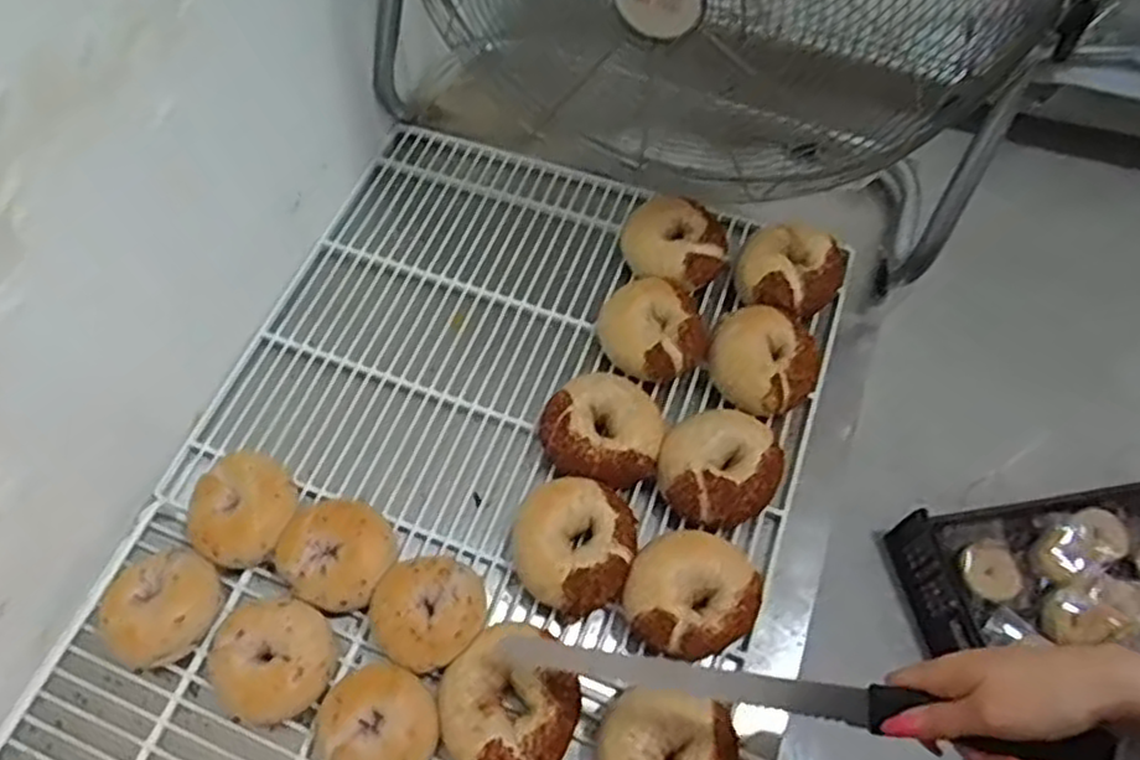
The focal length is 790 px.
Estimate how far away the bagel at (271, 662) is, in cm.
66.9
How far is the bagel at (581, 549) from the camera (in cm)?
70.9
